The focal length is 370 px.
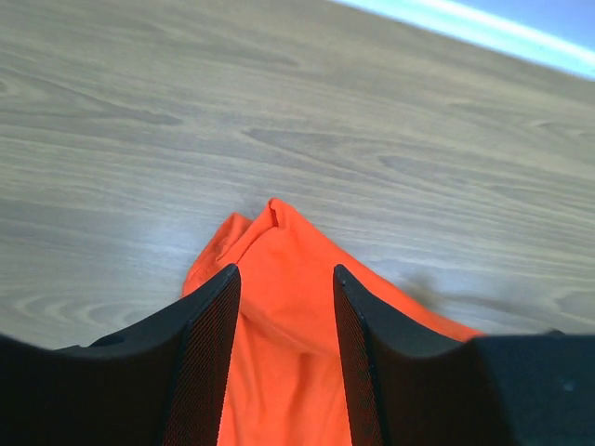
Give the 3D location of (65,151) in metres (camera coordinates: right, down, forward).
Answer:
(-0.185, -0.060, 0.285)

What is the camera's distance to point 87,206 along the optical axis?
284 mm

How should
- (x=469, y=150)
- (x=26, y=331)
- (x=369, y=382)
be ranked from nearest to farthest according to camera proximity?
(x=369, y=382)
(x=26, y=331)
(x=469, y=150)

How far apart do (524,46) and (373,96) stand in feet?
0.58

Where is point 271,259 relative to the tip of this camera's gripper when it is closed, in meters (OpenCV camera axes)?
(-0.014, 0.005, 0.118)

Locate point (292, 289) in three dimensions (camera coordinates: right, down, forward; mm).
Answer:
(-6, 46, 272)

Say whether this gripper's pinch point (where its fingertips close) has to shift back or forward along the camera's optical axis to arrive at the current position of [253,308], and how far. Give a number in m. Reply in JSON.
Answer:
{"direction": "forward", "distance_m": 0.114}

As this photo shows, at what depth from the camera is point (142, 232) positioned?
0.947ft

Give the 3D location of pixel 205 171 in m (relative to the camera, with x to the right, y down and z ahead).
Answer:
(-0.078, -0.046, 0.301)

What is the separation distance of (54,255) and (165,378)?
262 millimetres

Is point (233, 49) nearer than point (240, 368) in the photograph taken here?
No

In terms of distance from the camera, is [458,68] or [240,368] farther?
[458,68]

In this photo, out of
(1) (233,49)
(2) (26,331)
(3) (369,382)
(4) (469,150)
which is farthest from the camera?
(4) (469,150)

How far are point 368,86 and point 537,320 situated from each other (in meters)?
0.27

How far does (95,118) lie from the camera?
0.953ft

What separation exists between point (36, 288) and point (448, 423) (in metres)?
0.32

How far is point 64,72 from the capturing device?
0.29 metres

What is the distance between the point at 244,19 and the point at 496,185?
0.911 ft

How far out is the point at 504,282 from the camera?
33.7 centimetres

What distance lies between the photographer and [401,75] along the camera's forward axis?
338 mm

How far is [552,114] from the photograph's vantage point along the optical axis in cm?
36.2

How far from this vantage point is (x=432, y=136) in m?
0.34

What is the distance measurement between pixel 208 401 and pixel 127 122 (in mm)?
261

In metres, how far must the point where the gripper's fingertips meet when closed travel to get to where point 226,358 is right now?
0.04

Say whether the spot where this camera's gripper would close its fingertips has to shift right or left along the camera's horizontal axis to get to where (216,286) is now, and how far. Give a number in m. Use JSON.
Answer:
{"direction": "left", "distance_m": 0.021}

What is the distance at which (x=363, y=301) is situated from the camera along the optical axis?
0.334ft
